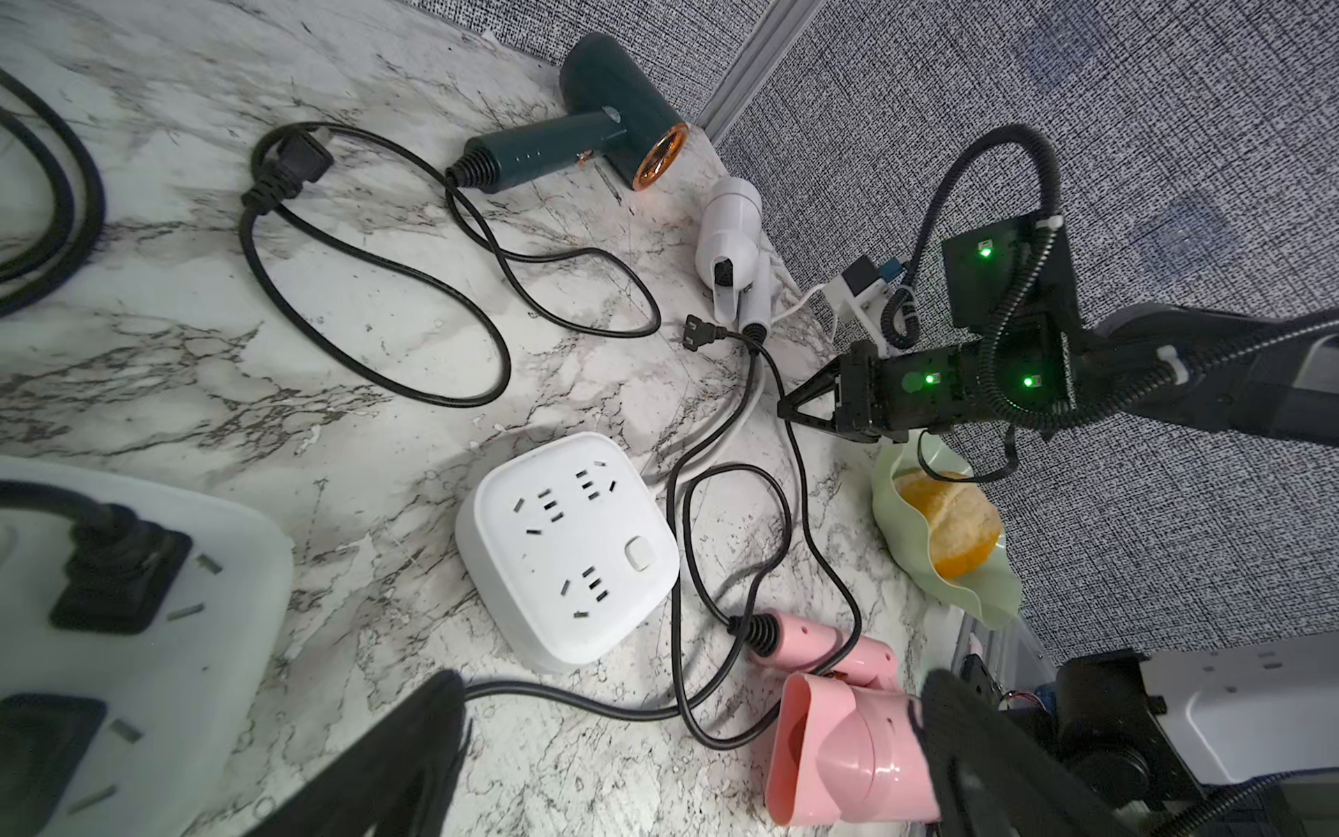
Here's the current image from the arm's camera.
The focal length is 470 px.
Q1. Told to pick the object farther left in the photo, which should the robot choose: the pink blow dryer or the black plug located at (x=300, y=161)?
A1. The black plug.

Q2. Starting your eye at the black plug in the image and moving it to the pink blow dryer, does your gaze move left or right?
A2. Right.

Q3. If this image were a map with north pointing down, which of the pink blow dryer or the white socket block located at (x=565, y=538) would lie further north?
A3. The pink blow dryer.

